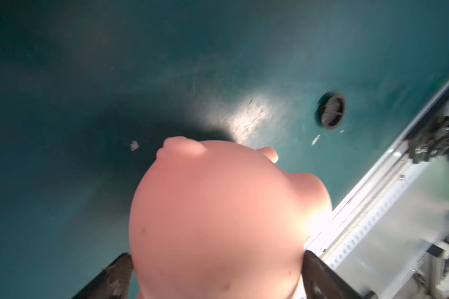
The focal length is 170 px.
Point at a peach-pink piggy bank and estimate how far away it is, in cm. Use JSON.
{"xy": [224, 216], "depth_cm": 7.8}
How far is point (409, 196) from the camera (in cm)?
34.8
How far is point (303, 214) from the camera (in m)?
0.087
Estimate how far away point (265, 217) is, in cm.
8.0
